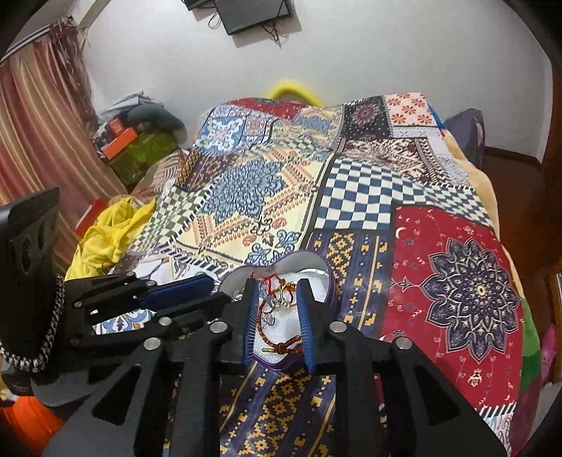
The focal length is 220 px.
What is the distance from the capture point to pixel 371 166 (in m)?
0.279

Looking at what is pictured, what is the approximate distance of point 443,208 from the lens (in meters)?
0.198

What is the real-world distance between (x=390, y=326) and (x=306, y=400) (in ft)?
0.272

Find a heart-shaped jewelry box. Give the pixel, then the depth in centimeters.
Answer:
[281, 316], 15.9 centimeters

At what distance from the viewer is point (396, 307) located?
14.6 centimetres

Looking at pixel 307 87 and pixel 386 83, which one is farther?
pixel 307 87

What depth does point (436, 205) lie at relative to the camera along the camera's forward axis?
0.658 ft

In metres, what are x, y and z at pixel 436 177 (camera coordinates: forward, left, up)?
(0.275, -0.266, 0.090)

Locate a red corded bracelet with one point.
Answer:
[281, 346]

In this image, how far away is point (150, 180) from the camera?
3.414ft

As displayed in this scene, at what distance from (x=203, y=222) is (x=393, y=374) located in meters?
0.284

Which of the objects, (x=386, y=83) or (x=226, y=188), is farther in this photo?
(x=386, y=83)

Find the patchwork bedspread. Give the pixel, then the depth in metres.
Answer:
(457, 281), 0.133 metres

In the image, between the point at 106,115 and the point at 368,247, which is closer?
the point at 368,247

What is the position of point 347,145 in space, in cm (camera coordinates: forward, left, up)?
(45.4, -17.0, 20.2)

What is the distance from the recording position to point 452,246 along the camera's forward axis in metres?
0.155

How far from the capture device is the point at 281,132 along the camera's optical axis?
1.613 ft

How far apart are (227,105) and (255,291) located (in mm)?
648

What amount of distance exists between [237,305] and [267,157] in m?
0.286

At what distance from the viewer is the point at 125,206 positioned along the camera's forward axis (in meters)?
0.615
